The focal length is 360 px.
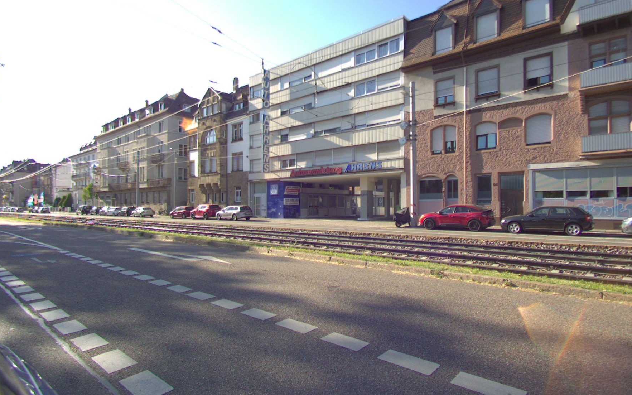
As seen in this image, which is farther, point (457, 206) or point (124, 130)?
point (124, 130)

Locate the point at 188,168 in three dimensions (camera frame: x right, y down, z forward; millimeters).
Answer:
(-18011, -3977, 50254)

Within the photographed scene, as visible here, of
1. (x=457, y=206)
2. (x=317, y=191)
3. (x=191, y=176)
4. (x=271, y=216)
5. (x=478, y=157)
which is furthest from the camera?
(x=191, y=176)

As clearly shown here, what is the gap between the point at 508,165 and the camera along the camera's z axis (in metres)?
23.4

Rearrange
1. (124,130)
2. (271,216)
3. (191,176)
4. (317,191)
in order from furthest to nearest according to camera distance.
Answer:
1. (124,130)
2. (191,176)
3. (317,191)
4. (271,216)

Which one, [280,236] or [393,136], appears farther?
[393,136]

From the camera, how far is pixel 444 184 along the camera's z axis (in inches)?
1033

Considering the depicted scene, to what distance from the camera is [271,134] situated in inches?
1528

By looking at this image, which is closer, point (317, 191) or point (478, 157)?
point (478, 157)

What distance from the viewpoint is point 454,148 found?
3126 cm

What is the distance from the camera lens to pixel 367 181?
32.5 meters

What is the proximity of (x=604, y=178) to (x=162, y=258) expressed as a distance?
2305cm

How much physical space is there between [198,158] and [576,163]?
132 feet

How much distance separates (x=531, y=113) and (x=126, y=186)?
6187 centimetres

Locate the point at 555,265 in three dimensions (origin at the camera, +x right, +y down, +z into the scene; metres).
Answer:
(5.65, 1.56, 8.52)

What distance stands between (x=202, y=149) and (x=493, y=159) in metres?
34.9

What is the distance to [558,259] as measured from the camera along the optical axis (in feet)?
32.4

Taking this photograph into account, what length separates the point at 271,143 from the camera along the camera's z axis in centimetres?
3884

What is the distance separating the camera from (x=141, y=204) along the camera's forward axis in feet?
199

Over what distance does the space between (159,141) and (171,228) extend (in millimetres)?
36797

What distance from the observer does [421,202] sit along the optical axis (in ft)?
90.3

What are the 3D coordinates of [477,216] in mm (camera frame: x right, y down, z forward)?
(9111, 1036, 20263)

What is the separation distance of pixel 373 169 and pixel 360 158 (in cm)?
183
